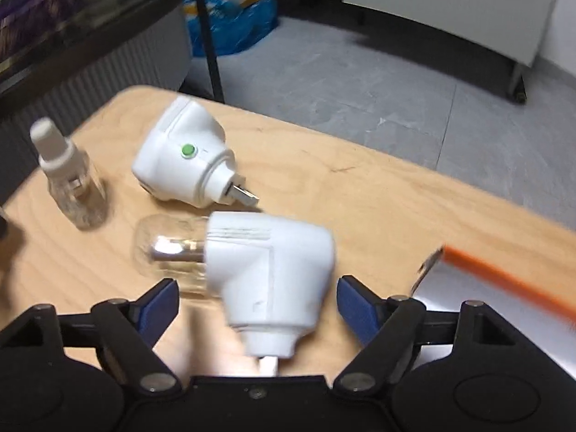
the white plug-in repellent at (185,161) width, estimated:
6.5 cm
camera range to the white plug-in repellent at (185,161):
18.8 cm
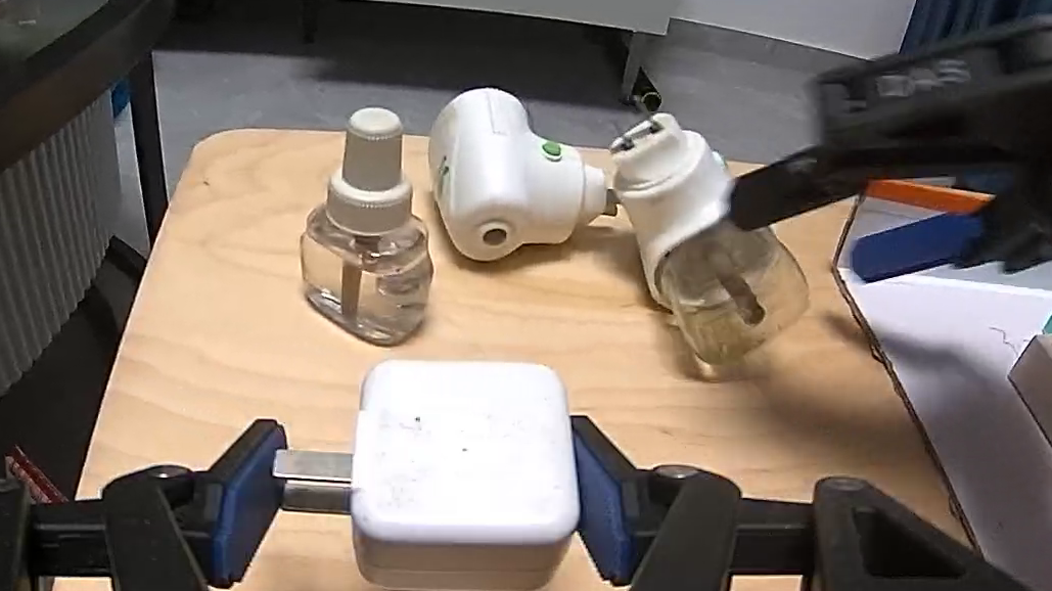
the bottle at (364,248) width, estimated:
3.9 cm
camera range to the bottle at (364,248):
24.5 cm
